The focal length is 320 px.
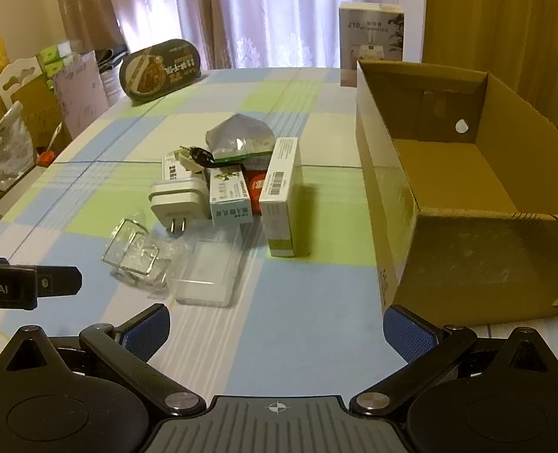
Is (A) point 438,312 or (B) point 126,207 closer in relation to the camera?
(A) point 438,312

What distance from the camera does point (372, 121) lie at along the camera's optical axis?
1.008 ft

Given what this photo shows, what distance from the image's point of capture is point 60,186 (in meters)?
0.475

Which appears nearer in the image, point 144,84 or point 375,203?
point 375,203

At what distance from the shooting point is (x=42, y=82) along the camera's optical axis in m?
0.989

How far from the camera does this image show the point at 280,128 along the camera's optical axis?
0.533m

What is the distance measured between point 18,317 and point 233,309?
26.5 centimetres

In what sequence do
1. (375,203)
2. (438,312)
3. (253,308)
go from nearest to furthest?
(438,312)
(253,308)
(375,203)

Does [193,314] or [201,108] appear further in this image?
[201,108]

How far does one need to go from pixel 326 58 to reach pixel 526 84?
104.9cm

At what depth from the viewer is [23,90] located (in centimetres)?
98.4

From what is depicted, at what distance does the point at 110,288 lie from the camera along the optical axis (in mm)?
312

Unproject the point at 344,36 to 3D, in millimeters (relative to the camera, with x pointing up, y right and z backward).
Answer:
(389, 135, -581)

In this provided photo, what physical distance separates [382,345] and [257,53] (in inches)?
65.17

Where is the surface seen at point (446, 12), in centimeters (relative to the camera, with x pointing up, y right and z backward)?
(52.0, 40.7, -59.0)

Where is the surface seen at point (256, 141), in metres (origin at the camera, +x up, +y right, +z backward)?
(0.105, -0.027, -0.393)

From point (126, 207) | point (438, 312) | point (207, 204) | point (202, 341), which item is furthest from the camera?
point (126, 207)

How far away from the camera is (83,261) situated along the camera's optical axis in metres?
0.343

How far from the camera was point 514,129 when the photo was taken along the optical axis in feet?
1.104

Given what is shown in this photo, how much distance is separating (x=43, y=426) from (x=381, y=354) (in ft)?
0.818

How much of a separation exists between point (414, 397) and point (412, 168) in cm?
41.4

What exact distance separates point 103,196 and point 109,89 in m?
1.321

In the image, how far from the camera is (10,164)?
0.945m
